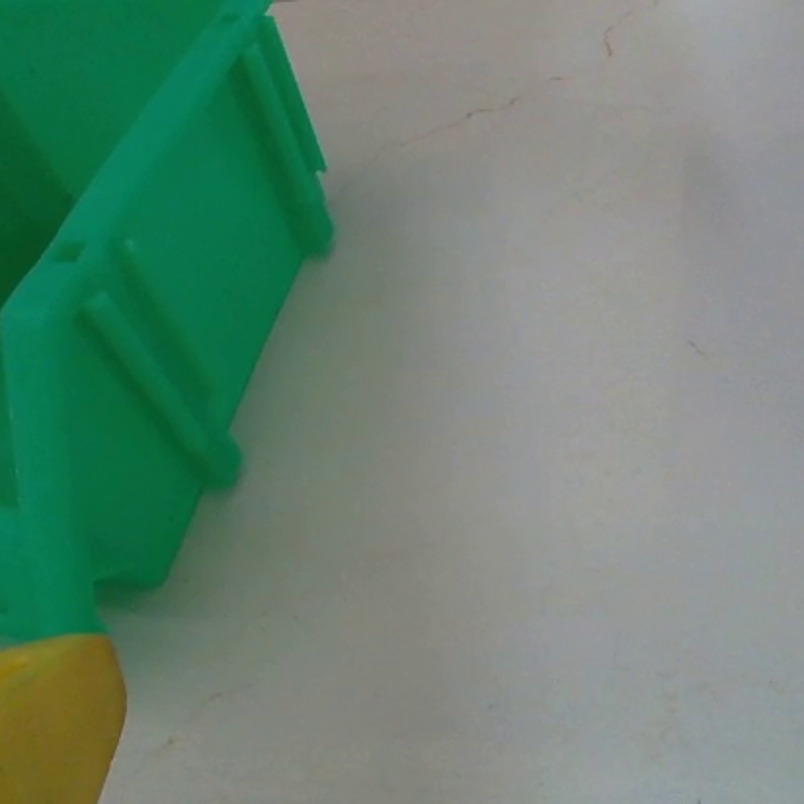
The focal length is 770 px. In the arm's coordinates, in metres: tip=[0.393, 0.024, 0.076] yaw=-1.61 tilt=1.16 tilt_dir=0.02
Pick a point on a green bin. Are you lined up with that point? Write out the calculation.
Green bin: pixel (96, 198)
Where the gripper would land if it went straight down: (545, 796)
Error right in the picture ≈ -0.079 m
Error up in the picture ≈ 0.092 m
Picture right, in the arm's axes = (cos(yaw), sin(yaw)) = (cos(-1.61), sin(-1.61)) = (-0.039, -0.999)
Picture up, in the arm's axes = (-sin(yaw), cos(yaw)) = (0.999, -0.039)
Move = error right × picture right + error up × picture up = -0.079 × (-0.039, -0.999) + 0.092 × (0.999, -0.039) = (0.095, 0.075) m
New position = tip + move = (0.393, 0.024) + (0.095, 0.075) = (0.488, 0.099) m
Length of the move = √(0.095² + 0.075²) = 0.121 m
Lined up (within 0.02 m)? 0.121 ≥ 0.02, so no
